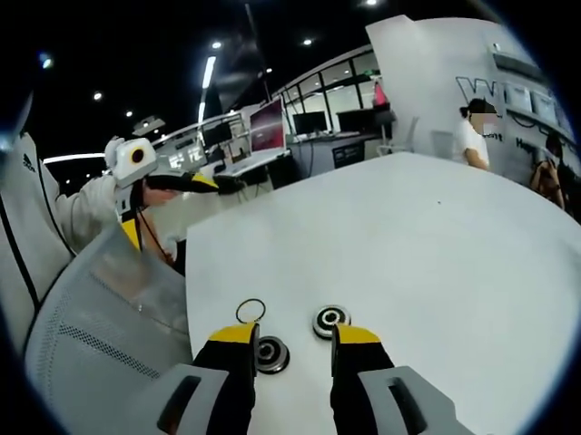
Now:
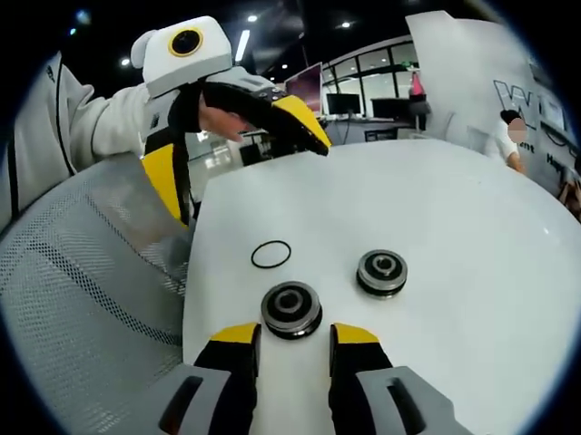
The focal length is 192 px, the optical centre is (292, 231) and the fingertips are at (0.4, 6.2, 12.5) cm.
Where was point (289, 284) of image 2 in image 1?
[265, 338]
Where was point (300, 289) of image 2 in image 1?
[273, 342]
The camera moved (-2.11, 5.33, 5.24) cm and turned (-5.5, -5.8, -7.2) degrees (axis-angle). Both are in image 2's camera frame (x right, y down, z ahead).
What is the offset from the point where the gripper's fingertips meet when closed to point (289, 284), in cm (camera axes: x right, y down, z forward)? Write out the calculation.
In image 1: (265, 338)
Lens distortion: too large to triangulate
Depth by eye ≈ 14.0 cm
Right of the camera = (x - centre x) × depth / focal length = (289 - 292) × 14.0 / 192 = -0.2 cm
Down from the camera = (y - centre y) × depth / focal length = (284 - 231) × 14.0 / 192 = 3.9 cm
Offset = (right, down, depth) - fingertips = (-0.2, 3.9, 14.0) - (0.4, 6.2, 12.5) = (-0.6, -2.3, 1.5) cm
Is that point where the fingertips would close? no
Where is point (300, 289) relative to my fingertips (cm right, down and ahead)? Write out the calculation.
In image 1: (273, 342)
Lens distortion: too large to triangulate
Depth by eye ≈ 13.4 cm
Right of the camera ≈ 0.6 cm
Down from the camera ≈ 4.2 cm
Offset = (right, down, depth) - fingertips = (0.6, 4.2, 13.4) - (0.4, 6.2, 12.5) = (0.2, -2.0, 0.9) cm
Is that point where the fingertips would close? no
